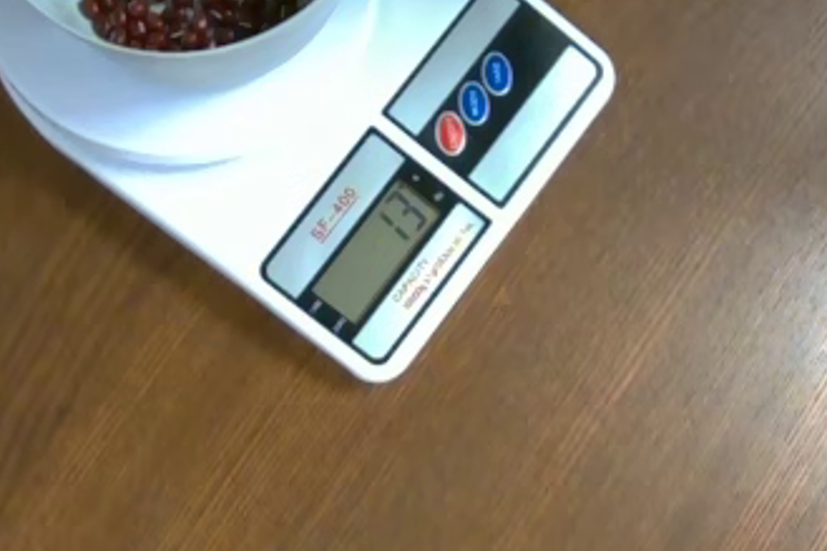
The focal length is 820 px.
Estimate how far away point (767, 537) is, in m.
0.302
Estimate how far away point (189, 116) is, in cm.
27.5
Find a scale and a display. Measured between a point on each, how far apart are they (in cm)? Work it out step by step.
Scale: pixel (343, 177), depth ≈ 29.2 cm
Display: pixel (403, 215), depth ≈ 29.4 cm
Gap across the image ≈ 2.5 cm
Depth gap = 29.4 - 29.2 = 0.2 cm
Total distance = √(gap across the image² + depth gap²) = √(2.5² + 0.2²) = 2.5 cm
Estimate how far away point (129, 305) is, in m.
0.307
